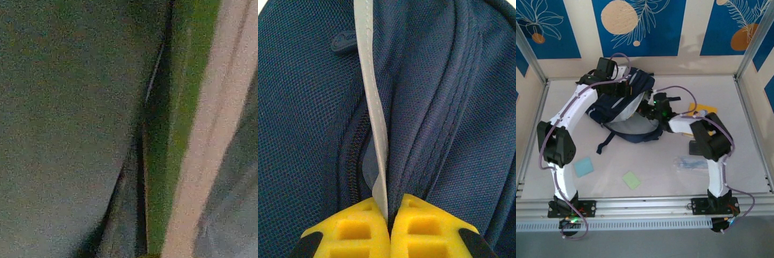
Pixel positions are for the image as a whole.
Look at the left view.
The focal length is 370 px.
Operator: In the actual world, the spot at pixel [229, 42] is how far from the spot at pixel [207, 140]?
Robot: 1.4 cm.
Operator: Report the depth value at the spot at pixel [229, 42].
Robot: 4.7 cm.
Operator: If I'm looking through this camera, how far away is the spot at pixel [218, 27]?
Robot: 4.7 cm.
